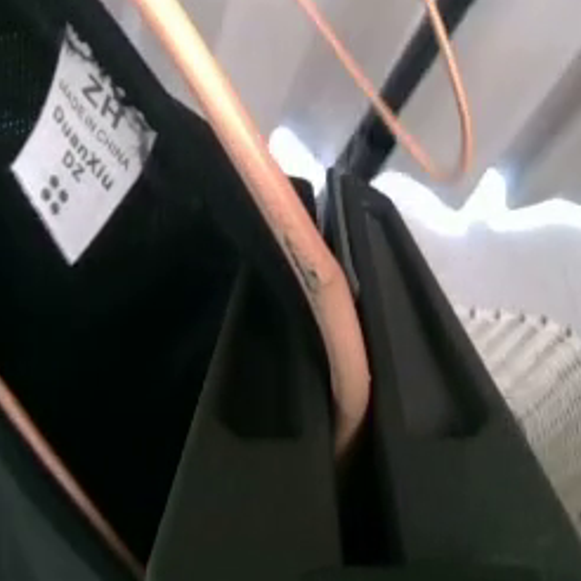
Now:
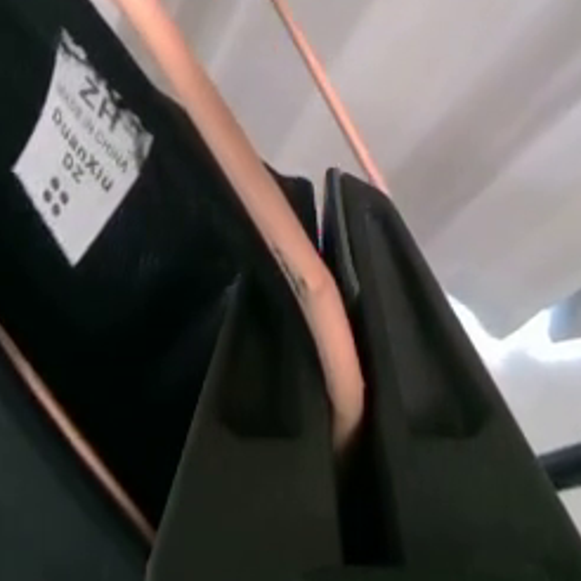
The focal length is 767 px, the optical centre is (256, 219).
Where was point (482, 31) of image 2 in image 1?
out of view
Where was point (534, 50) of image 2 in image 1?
out of view
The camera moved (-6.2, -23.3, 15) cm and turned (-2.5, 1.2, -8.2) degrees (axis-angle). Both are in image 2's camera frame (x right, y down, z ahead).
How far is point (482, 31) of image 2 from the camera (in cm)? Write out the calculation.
In image 1: out of view, so can't triangulate
Estimated depth: about 73.1 cm
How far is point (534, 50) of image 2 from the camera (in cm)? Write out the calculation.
In image 1: out of view, so can't triangulate
Estimated depth: about 75.4 cm
